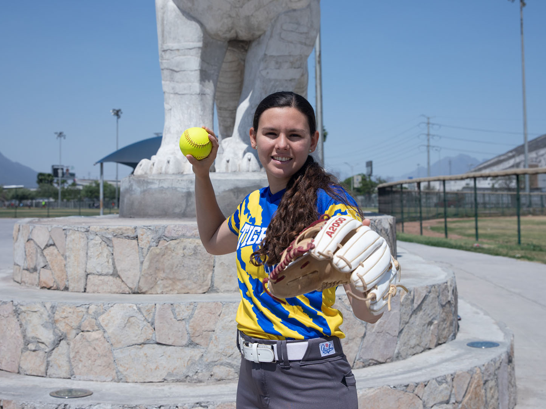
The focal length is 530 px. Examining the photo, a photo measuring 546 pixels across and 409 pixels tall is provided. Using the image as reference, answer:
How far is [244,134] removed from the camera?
4123 mm

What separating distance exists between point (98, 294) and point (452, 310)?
211 cm

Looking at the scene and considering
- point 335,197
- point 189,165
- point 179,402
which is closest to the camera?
point 335,197

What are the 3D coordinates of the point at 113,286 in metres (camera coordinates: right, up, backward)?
(-0.90, -0.47, -3.03)

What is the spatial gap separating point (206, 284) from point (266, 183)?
100 centimetres

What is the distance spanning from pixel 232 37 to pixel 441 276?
7.89 ft

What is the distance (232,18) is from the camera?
4.02 meters

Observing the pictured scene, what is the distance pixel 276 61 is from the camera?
399 cm

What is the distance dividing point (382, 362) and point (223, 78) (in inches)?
127

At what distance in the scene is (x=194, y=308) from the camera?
2.63 m

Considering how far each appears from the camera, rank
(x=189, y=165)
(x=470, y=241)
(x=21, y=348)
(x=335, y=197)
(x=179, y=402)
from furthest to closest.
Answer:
(x=470, y=241)
(x=189, y=165)
(x=21, y=348)
(x=179, y=402)
(x=335, y=197)

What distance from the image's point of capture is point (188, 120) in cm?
402

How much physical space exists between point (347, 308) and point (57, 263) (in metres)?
1.75

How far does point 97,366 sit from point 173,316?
1.47ft

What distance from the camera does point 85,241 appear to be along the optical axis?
3.09 meters

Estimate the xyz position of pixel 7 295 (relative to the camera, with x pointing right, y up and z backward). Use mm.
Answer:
(-1478, -508, -2976)

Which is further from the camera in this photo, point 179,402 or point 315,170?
point 179,402

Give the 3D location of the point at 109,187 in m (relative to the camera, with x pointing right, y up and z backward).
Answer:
(-21.97, 2.32, -71.60)

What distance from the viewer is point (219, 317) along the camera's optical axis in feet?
8.61

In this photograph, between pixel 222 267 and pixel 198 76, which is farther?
pixel 198 76

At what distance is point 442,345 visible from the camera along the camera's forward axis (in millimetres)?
3094

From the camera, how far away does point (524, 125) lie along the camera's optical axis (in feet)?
113

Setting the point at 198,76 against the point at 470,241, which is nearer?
the point at 198,76
